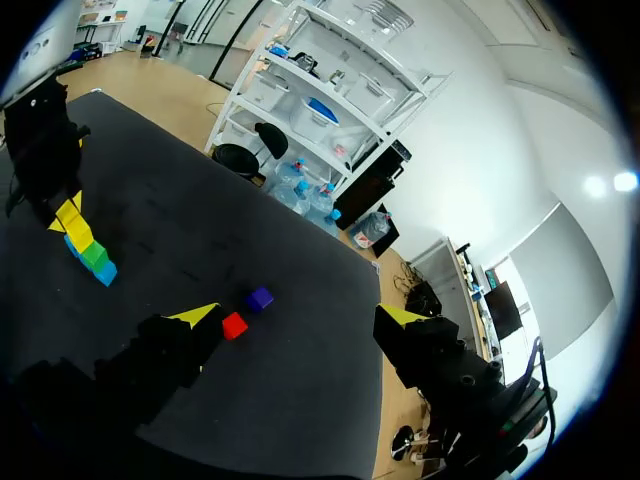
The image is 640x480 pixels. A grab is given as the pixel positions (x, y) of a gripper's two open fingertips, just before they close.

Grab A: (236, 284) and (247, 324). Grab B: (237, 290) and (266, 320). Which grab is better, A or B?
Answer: B

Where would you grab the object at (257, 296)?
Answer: [[246, 289], [266, 312]]

